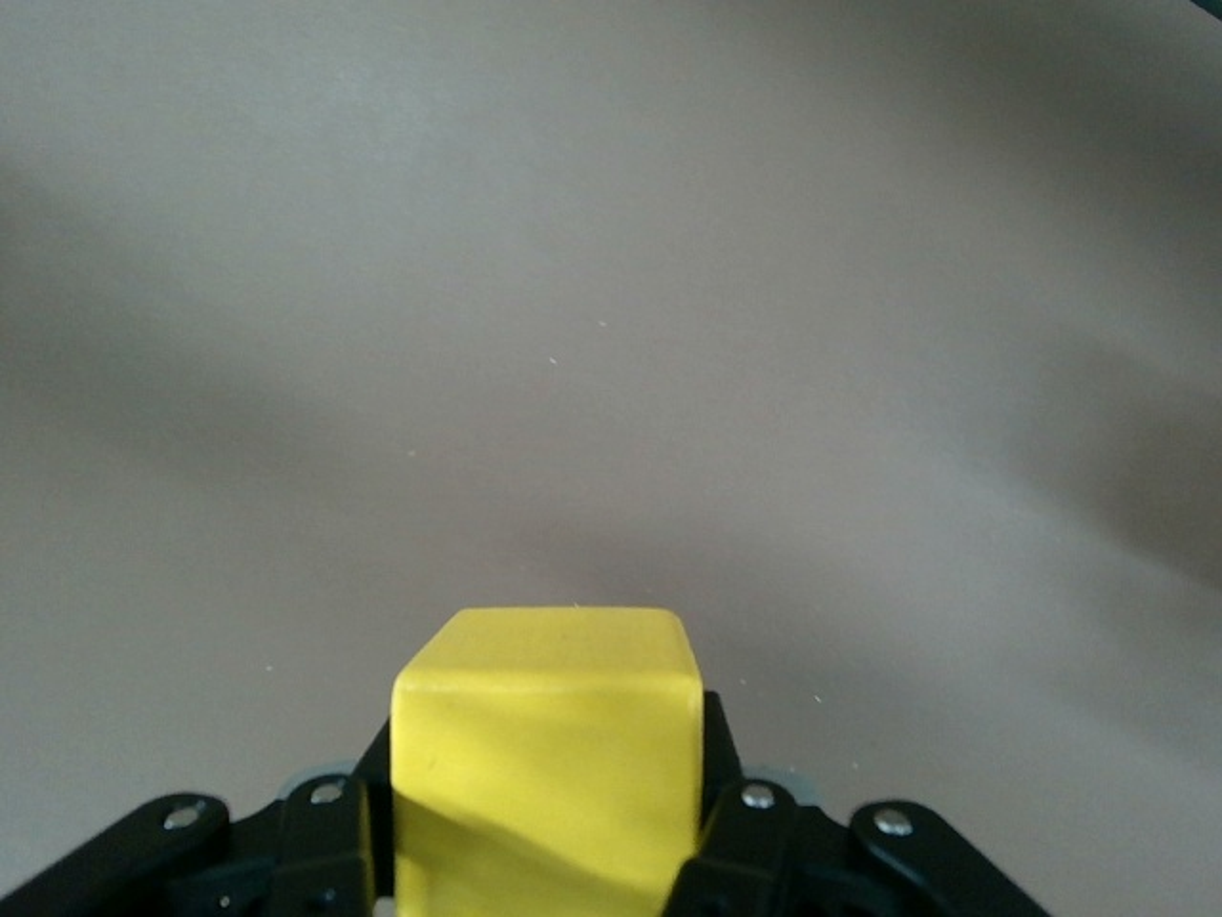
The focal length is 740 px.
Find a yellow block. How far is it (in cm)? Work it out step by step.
Pixel: (545, 725)
Edges: (392, 762), (699, 762)
Size in pixels = 699 - 392 = 307 px
Actual size ≈ 4.8 cm
Depth = focal length · actual size / size in pixels = 740 · 4.8 / 307 = 11.6 cm
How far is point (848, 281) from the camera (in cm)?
40.1
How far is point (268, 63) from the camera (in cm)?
38.1
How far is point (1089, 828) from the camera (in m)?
0.454
